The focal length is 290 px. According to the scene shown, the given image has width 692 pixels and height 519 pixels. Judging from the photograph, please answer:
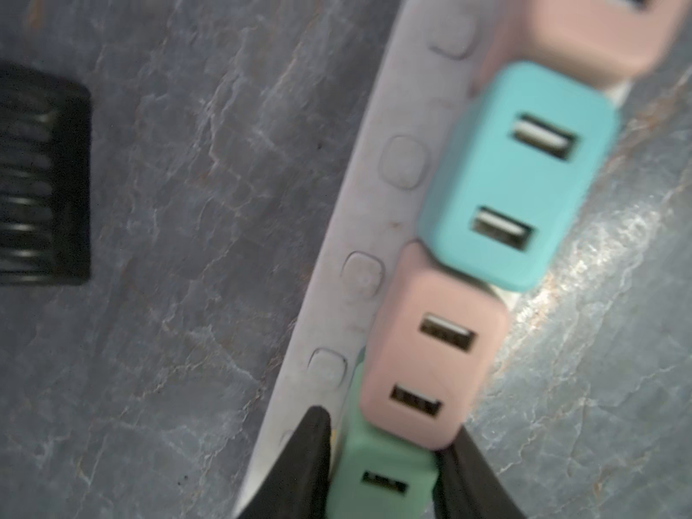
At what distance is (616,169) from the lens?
0.371 feet

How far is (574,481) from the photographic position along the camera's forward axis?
0.150 m

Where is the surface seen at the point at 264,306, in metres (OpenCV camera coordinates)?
(-0.041, 0.023, 0.155)

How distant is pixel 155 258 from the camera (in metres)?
0.158

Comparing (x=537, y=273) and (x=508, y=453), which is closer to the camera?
(x=537, y=273)

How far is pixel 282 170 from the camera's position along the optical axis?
13.7cm

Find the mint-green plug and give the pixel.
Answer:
(379,480)

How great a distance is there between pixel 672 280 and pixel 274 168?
188 millimetres

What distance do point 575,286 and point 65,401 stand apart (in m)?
0.287

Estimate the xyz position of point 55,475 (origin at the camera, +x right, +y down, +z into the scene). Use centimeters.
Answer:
(-18.4, 12.9, 20.6)

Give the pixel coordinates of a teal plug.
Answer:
[515,180]

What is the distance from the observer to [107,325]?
17.2 centimetres

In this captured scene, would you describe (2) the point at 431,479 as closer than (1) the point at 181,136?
Yes

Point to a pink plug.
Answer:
(430, 350)

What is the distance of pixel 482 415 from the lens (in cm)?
14.9

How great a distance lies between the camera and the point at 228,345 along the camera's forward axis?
16.3cm

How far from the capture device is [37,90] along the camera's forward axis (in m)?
0.133

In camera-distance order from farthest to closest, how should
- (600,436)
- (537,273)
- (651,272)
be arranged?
(600,436)
(651,272)
(537,273)

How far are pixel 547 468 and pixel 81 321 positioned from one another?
0.266 metres

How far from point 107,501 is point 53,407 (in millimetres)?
68
